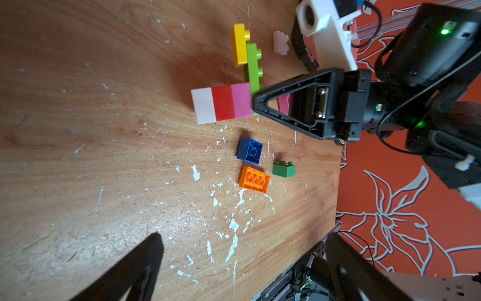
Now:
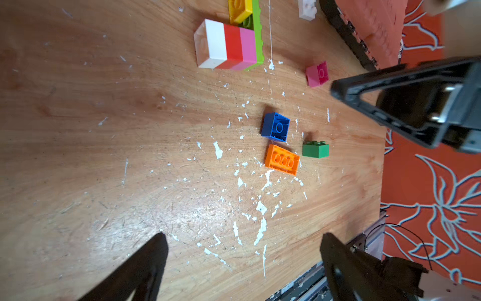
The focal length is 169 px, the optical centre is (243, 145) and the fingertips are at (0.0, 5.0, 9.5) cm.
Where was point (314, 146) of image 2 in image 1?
[283, 167]
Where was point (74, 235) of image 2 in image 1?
[35, 272]
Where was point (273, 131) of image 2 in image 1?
[248, 155]
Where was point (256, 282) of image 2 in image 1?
[226, 298]
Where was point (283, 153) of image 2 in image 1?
[256, 174]
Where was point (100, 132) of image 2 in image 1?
[74, 160]
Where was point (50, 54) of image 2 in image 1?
[24, 81]
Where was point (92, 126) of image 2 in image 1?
[66, 154]
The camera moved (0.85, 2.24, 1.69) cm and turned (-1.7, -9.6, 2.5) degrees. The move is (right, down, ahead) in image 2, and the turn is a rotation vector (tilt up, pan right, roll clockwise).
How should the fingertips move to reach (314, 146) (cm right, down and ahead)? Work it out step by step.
Match in image 1: (283, 167)
Lens distortion: small, but non-square pixels can throw off triangulation
Depth: about 28.0 cm
Right of the camera = (x - centre x) * depth / focal length = (314 - 243) * 28.0 / 169 = 11.8 cm
Down from the camera = (y - centre y) * depth / focal length = (146 - 145) * 28.0 / 169 = 0.2 cm
Offset = (right, down, depth) - fingertips = (11.8, 0.2, 28.0) - (0.0, 5.0, 9.5) = (11.8, -4.8, 18.5) cm
Is that point where the fingertips would close? no
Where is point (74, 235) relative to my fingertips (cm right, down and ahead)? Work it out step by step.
Match in image 1: (35, 272)
Lens distortion: small
Corrected for the turn = (35, 272) rotated by (1.7, 9.6, -2.5) degrees = (102, 252)
Parallax in x = 102 - 74 = 28 px
Pixels from centre = 102 - 243 = -141 px
Depth = (focal length * move right - pixels from centre * move ahead) / parallax = (169 * 0.85 - (-141) * 1.69) / 28 = (143.65 - (-238.29)) / 28 = 381.94 / 28 = 13.6 cm
Right of the camera: about -13.7 cm
Down from the camera: about 6.8 cm
Offset = (right, down, depth) - fingertips = (-13.7, 6.8, 13.6) - (0.0, 5.0, 9.5) = (-13.7, 1.8, 4.1) cm
Is that point where the fingertips would close? no
